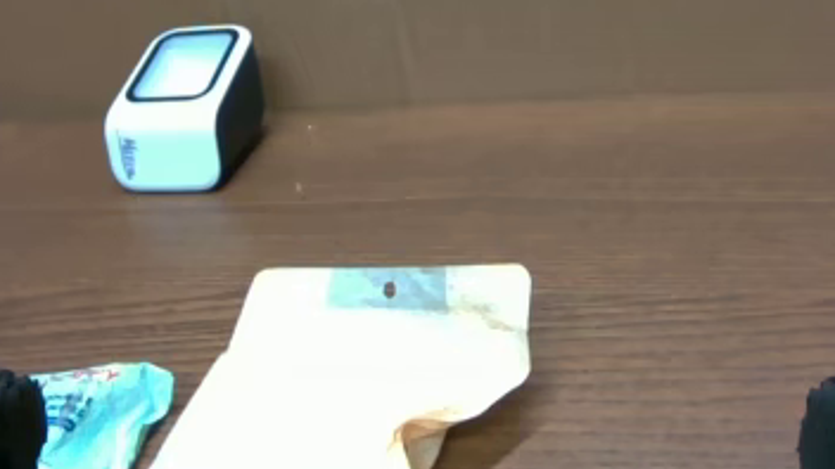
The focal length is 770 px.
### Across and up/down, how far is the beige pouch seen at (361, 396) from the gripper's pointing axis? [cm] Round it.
3 centimeters left / 17 centimeters down.

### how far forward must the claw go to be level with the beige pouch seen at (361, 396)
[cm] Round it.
Around 18 centimeters.

